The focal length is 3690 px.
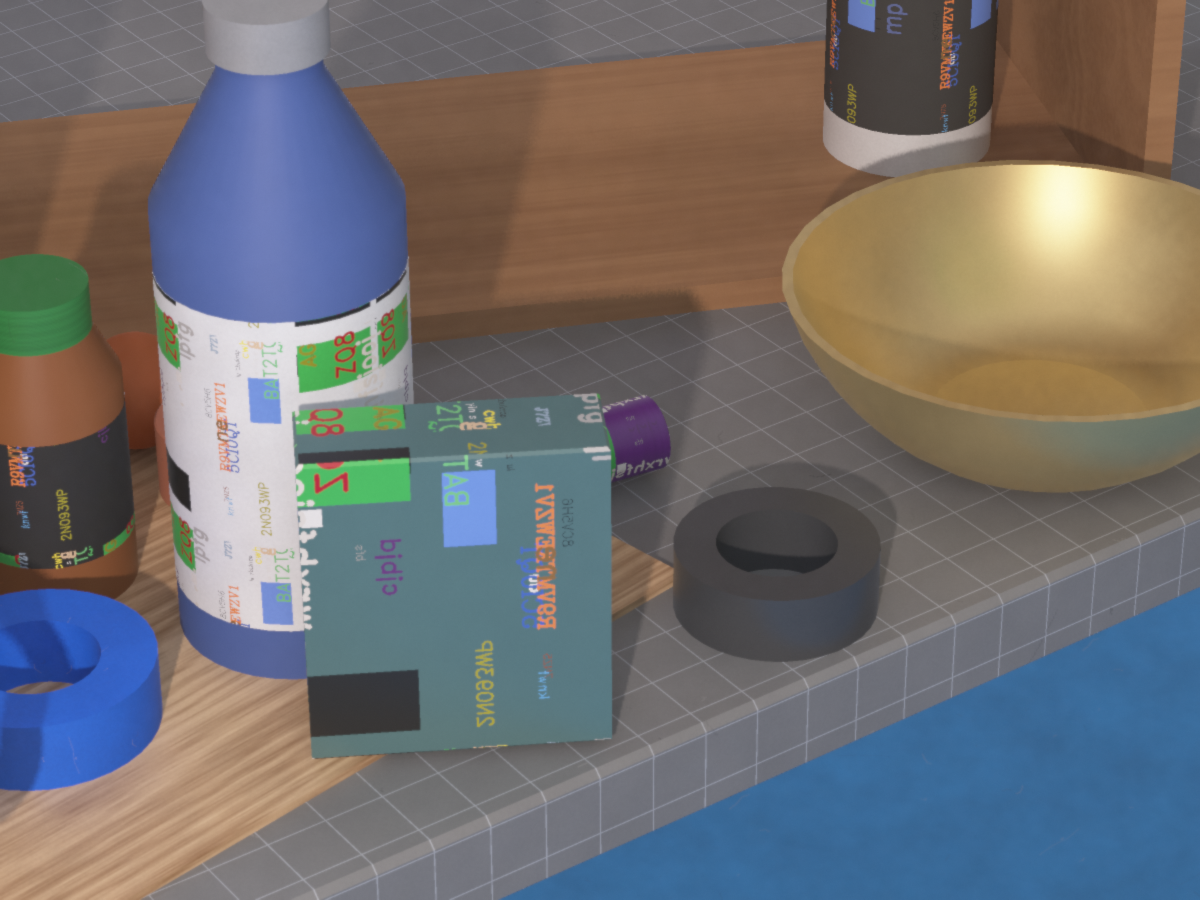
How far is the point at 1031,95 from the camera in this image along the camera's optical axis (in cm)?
120.8

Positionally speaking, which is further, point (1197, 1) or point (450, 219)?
point (1197, 1)

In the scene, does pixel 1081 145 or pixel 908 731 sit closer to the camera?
pixel 1081 145

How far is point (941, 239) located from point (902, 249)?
14mm

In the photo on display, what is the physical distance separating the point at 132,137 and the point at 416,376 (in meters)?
0.167

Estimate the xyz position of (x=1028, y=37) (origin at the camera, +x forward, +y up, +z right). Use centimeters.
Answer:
(120.9, 13.5, 14.0)

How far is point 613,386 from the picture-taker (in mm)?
1069

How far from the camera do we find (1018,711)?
2437 mm

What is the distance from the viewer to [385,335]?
905mm

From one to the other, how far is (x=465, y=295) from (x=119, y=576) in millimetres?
172

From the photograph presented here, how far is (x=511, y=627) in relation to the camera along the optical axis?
897mm

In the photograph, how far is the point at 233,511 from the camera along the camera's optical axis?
0.918 m

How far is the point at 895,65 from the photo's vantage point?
1.140 metres

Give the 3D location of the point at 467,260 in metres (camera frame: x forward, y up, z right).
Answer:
(1.115, 0.057, -0.040)

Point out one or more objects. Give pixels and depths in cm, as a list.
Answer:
- box (455,574): 88.7 cm
- bottle (267,314): 88.5 cm

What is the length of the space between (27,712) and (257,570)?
6.9 centimetres

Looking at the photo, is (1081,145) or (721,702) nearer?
(721,702)

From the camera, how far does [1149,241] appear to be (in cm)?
107.8
